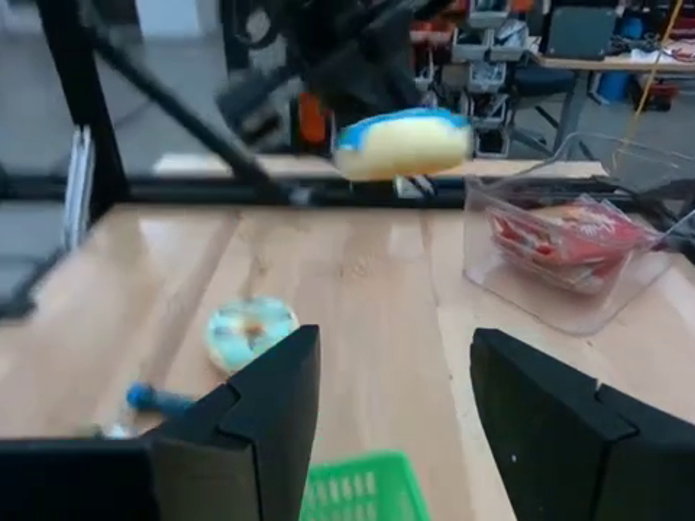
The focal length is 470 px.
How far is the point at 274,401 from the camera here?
67 millimetres

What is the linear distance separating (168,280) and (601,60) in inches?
85.12

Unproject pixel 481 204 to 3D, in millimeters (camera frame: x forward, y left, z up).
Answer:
(471, -136, 57)

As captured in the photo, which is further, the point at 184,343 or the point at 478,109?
the point at 478,109

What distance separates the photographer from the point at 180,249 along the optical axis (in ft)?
1.847

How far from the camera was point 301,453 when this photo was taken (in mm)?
84

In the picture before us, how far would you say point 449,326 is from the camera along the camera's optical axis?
0.437m

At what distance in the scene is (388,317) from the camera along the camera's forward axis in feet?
1.472

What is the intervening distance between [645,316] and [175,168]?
0.646 meters

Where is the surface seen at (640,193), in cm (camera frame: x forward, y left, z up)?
(60.3, -38.6, 8.9)

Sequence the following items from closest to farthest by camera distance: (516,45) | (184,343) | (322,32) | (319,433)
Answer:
(322,32), (319,433), (184,343), (516,45)

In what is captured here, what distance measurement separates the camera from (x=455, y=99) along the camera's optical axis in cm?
216.1

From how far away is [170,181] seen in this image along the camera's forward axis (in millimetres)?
676

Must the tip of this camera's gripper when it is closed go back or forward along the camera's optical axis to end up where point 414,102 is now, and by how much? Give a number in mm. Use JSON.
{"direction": "forward", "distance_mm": 184}

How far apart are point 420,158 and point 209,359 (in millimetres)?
257

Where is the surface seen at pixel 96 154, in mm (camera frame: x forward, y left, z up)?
(604, 330, 139)

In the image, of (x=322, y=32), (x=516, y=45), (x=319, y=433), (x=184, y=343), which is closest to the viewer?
(x=322, y=32)

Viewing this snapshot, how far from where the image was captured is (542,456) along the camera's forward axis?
0.238ft

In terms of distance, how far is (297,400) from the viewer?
0.259ft

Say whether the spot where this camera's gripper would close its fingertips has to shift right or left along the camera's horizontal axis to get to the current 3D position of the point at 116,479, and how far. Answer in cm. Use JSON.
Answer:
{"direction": "left", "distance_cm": 2.8}

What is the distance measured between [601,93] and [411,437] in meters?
4.453

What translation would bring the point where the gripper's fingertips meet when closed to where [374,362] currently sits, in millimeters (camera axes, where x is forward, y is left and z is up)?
(290, -12, -69)

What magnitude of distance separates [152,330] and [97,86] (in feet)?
1.079

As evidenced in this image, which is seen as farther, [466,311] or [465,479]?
[466,311]

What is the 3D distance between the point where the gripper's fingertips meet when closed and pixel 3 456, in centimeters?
8.4

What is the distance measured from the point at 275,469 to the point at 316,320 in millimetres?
381
